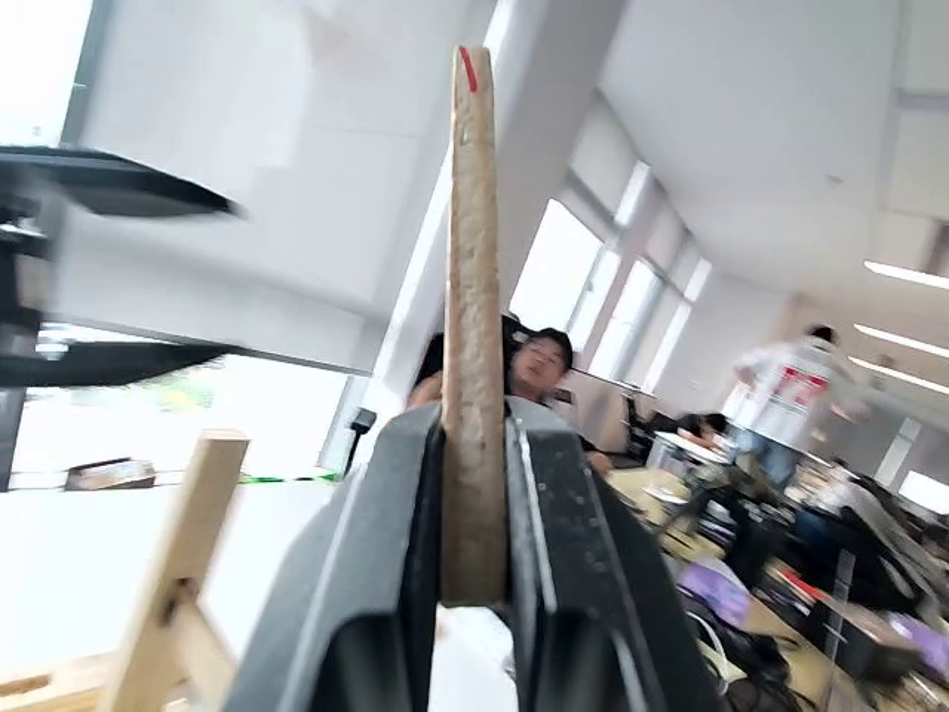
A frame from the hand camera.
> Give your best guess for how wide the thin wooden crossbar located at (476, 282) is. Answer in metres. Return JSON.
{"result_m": 0.011}
